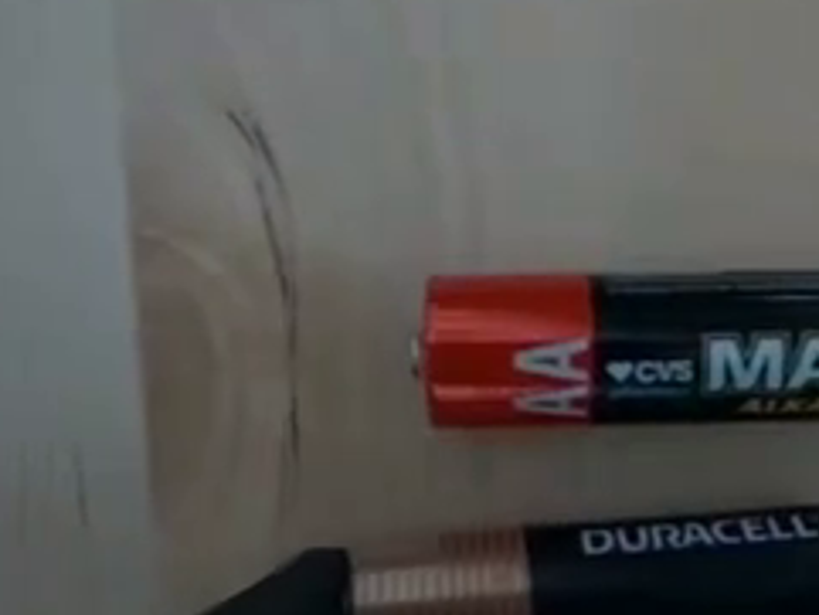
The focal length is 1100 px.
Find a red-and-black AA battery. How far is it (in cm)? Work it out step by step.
Location: (759, 344)
Opposite edges: (693, 276), (696, 418)
Size in the image = √((696 - 693)² + (418 - 276)²) = 142 px
True size ≈ 1.3 cm
Distance = focal length · true size / size in the image = 1100 · 1.3 / 142 = 10.1 cm
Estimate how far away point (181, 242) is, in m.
0.107
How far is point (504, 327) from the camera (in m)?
0.097
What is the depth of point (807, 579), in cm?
10.0
